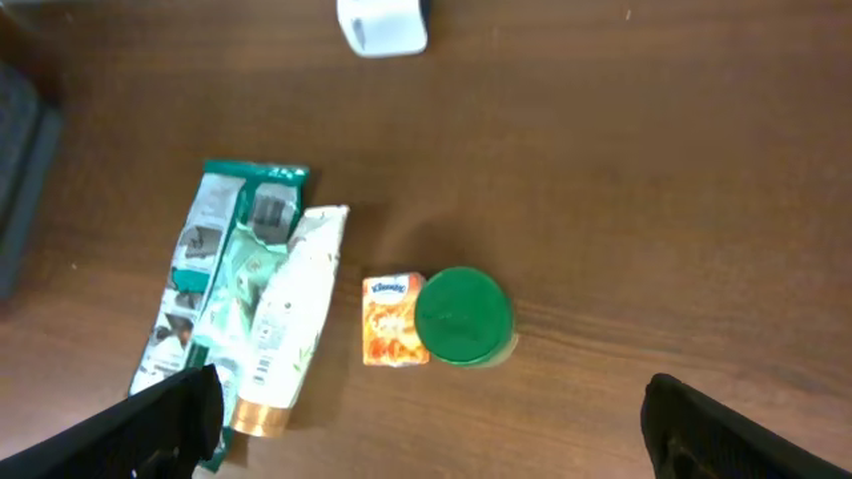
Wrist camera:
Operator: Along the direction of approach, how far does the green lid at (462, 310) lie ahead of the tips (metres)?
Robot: about 0.176m
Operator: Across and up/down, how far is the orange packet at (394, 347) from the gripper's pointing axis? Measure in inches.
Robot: left: 1.0in, then down: 6.4in
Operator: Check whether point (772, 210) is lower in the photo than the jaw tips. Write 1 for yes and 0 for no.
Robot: 0
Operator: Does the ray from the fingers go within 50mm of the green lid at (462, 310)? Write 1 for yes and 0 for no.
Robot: 0
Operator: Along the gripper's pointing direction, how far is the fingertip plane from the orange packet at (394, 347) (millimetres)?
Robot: about 219mm
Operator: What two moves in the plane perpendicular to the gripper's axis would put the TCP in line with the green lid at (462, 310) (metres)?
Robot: right: 0.026m, then down: 0.096m
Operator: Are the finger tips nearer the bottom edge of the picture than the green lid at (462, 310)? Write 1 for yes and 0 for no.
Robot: 1
